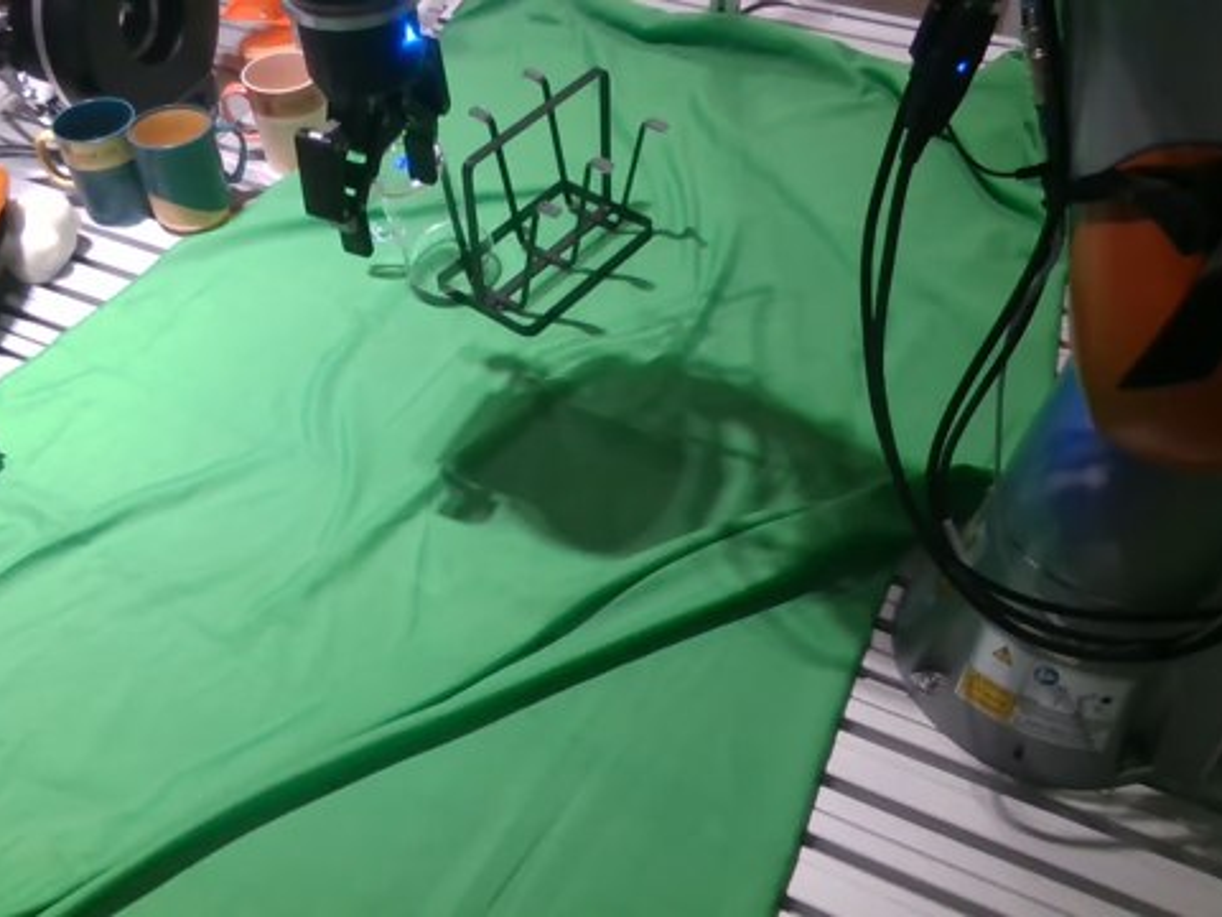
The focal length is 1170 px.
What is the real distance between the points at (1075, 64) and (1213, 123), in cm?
6.2
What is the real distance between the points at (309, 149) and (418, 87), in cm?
13.7
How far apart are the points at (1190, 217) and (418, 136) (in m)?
0.523
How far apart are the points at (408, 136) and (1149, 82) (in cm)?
51.1
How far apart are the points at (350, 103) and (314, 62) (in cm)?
3.2
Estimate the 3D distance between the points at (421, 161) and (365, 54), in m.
0.146
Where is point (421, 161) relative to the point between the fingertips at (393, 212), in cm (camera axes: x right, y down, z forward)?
1.9, -3.9, 1.1
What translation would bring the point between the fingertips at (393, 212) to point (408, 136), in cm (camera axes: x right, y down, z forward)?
1.1, -5.5, 0.0
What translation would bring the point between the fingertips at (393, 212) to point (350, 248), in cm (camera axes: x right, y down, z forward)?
-2.4, 3.3, -4.0
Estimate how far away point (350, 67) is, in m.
0.715
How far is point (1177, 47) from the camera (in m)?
0.455
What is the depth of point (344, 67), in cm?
71.5
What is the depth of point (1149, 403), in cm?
50.5
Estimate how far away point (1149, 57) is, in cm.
46.3
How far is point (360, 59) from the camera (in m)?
0.711
